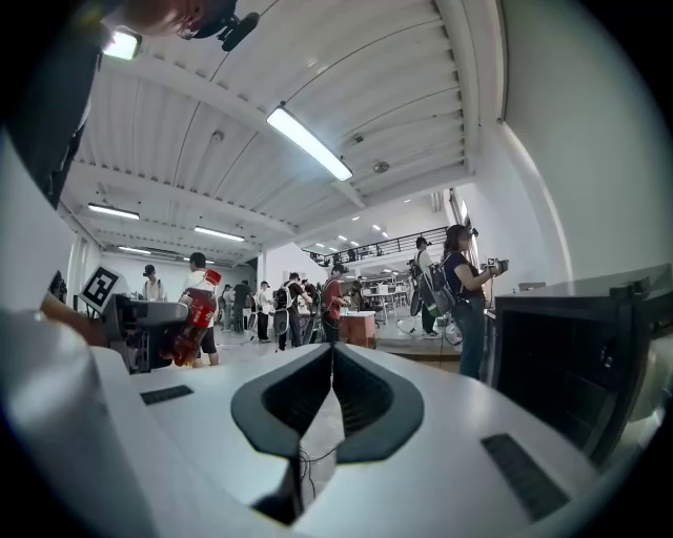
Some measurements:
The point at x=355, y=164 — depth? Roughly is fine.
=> around 2.0 m
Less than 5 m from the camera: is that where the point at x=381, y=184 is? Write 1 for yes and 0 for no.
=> 1
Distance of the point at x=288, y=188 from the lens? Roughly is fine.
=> around 2.4 m
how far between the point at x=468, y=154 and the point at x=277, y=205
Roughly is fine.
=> around 3.2 m
